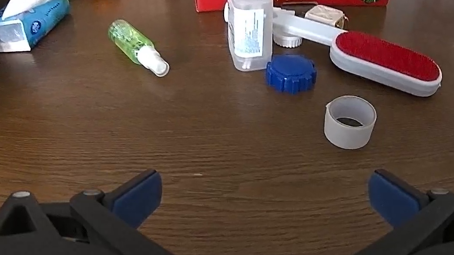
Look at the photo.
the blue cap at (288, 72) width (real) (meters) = 0.053
